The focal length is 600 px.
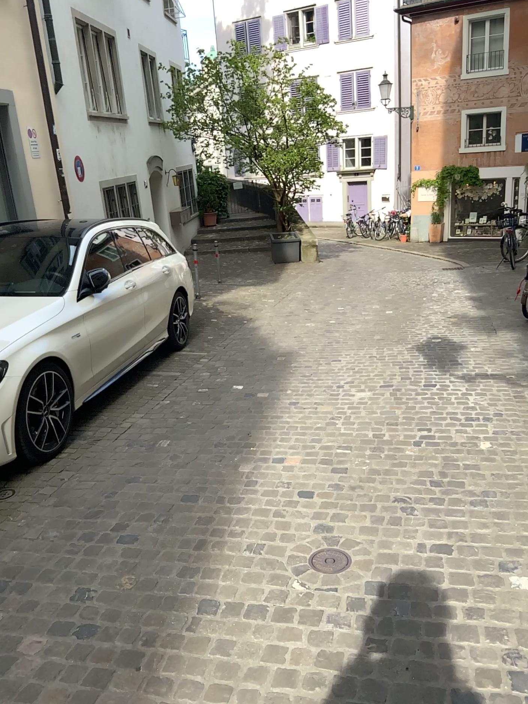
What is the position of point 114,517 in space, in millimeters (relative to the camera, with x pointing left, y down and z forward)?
(775, 859, 3120)

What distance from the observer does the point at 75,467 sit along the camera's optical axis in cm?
376

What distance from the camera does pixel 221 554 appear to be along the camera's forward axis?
8.95 feet

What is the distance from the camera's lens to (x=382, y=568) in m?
2.54

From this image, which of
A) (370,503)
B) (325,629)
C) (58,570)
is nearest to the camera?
(325,629)

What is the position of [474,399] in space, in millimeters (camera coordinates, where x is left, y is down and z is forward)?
(-1522, 342, 4328)

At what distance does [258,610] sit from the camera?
2342 millimetres

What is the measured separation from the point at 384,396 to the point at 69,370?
232cm

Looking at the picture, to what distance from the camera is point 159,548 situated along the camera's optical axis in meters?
2.81

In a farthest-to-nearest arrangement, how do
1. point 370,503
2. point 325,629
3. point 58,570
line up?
point 370,503
point 58,570
point 325,629

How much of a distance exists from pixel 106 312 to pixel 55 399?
97cm

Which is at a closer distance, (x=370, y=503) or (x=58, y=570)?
(x=58, y=570)

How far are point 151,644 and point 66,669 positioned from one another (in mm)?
297

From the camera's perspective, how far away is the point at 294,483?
3.34m

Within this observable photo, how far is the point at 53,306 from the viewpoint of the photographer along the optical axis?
4.48m

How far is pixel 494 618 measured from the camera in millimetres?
2204

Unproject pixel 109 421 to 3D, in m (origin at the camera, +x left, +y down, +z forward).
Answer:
(1.18, 0.53, 4.55)

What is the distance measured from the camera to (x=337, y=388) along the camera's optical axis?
191 inches

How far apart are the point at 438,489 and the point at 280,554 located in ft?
3.16

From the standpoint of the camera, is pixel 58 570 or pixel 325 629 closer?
pixel 325 629

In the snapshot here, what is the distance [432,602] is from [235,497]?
123 centimetres

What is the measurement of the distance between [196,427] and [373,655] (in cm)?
244
